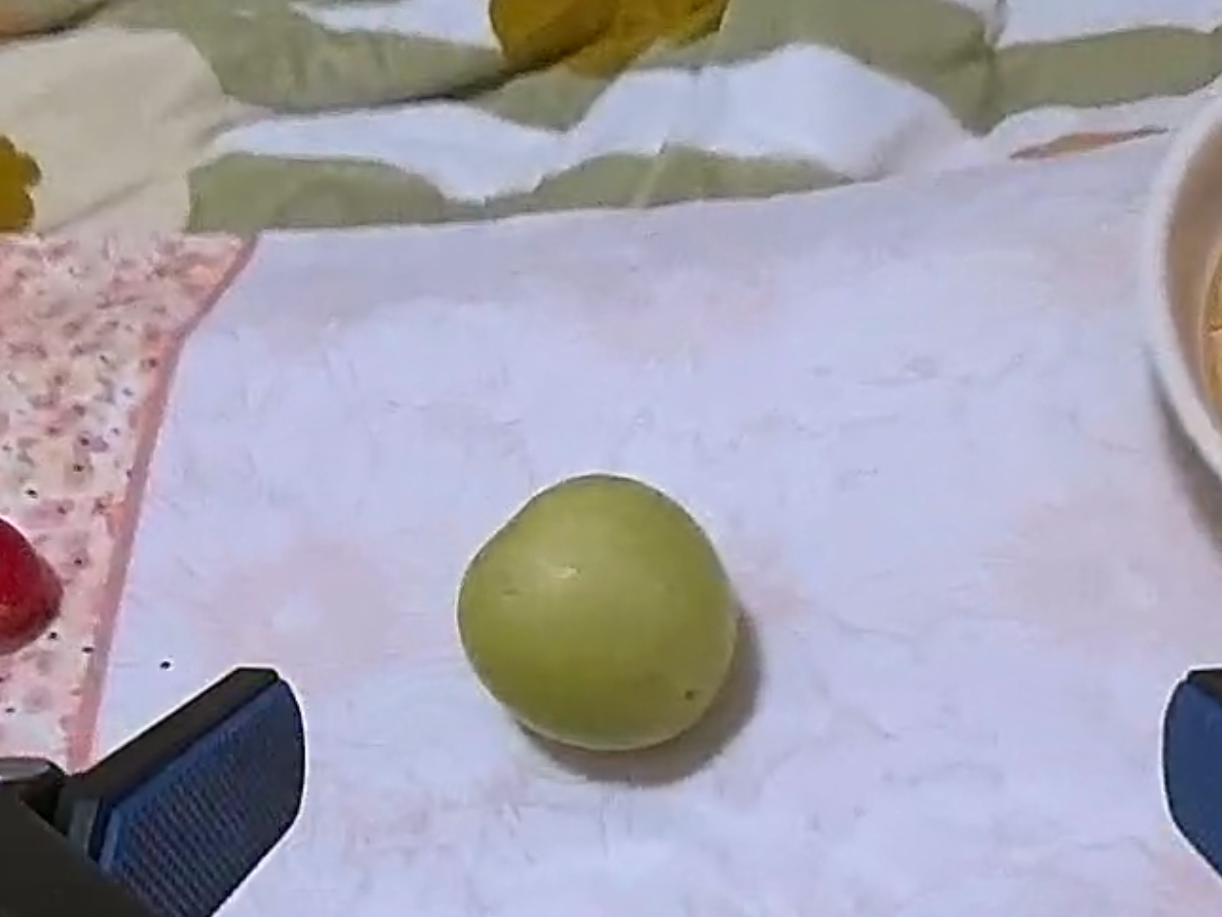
If a grasp were aimed at the exact centre of this view, on which side of the gripper would the cream bowl @ (1194,372) be, left or right?
=> Right
If the cream bowl @ (1194,372) must leave the photo by the nearest side, which way does it travel, right or left?
=> Right
